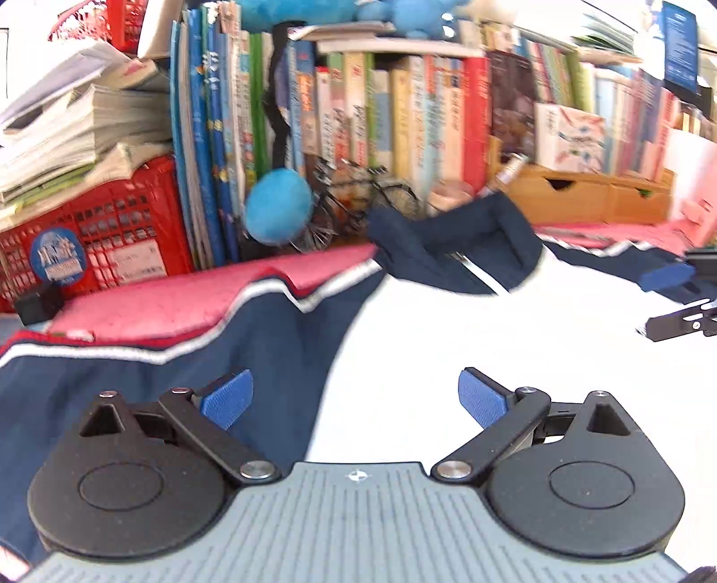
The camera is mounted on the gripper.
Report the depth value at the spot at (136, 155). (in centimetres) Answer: 20.2 cm
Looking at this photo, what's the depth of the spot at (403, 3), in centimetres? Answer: 28.7 cm
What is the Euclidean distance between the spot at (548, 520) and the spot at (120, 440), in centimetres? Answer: 8.8 cm
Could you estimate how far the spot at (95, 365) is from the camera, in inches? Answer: 7.4 in
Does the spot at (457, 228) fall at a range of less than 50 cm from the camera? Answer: Yes
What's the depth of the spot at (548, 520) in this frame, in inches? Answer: 1.5 in
